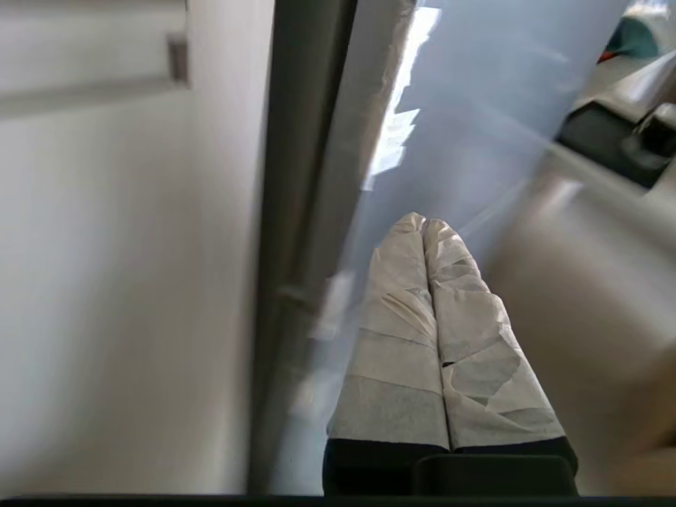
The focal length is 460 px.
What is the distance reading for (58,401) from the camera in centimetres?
36.0

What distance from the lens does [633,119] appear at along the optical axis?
106.0 centimetres

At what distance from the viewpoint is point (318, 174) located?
15.23 inches

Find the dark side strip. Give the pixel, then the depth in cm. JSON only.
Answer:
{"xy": [297, 177], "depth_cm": 39.9}

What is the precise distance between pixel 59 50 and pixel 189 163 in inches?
4.03

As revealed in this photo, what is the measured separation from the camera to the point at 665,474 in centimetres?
111.5

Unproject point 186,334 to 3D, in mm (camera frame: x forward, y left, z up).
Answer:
(438, 140, -75)

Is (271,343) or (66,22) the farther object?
(271,343)

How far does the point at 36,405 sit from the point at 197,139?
0.731ft

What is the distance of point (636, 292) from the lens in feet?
6.166

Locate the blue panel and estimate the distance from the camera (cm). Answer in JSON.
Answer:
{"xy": [465, 105], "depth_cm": 41.6}

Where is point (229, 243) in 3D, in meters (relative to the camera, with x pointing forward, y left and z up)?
(0.404, 0.093, 0.008)

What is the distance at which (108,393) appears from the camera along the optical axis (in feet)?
1.314

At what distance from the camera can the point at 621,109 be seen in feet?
3.617

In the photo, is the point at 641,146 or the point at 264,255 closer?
the point at 264,255

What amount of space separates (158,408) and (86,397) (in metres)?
0.105

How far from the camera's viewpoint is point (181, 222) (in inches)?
13.59

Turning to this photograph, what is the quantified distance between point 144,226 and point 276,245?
6.46 inches

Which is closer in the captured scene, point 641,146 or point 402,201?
point 402,201
